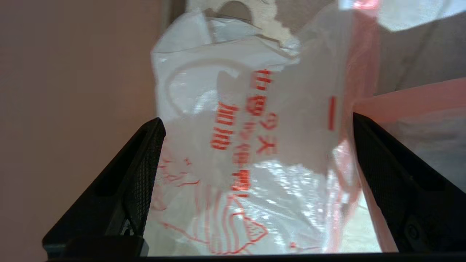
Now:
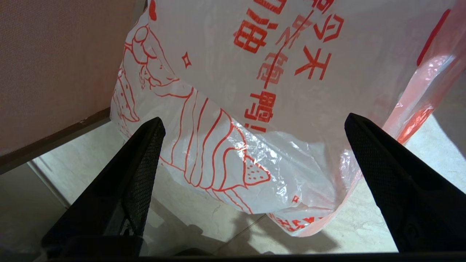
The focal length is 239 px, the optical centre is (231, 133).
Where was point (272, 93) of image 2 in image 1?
[246, 169]
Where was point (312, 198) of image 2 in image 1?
[304, 241]
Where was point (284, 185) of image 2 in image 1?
[278, 235]
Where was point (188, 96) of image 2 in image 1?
[197, 182]
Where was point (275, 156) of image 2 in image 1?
[265, 213]
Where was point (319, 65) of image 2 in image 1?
[270, 145]
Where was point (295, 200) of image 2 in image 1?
[293, 246]
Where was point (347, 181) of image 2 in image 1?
[322, 220]
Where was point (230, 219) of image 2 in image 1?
out of view
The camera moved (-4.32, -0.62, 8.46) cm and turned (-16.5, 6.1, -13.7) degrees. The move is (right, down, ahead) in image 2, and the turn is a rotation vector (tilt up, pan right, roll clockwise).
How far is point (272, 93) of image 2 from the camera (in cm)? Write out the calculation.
In image 1: (246, 169)
Lens distortion: small
With the camera's turn undone = (246, 169) rotated by (16.5, -6.1, 13.7) degrees = (220, 100)
Disparity in x = 220 - 272 = -52 px
Pixels from centre = 220 - 231 = -11 px
Depth = (focal length * move right - pixels from centre * move ahead) / disparity = (239 * (-4.32) - (-11) * 8.46) / (-52) = (-1032.48 - (-93.06)) / (-52) = -939.42 / (-52) = 18.1 cm
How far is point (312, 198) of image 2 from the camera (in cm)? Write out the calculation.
In image 1: (304, 241)
Lens distortion: small
With the camera's turn undone = (304, 241) rotated by (16.5, -6.1, 13.7) degrees = (255, 174)
Disparity in x = 255 - 312 = -57 px
Pixels from centre = 255 - 231 = 24 px
Depth = (focal length * move right - pixels from centre * move ahead) / disparity = (239 * (-4.32) - 24 * 8.46) / (-57) = (-1032.48 - 203.04) / (-57) = -1235.52 / (-57) = 21.7 cm
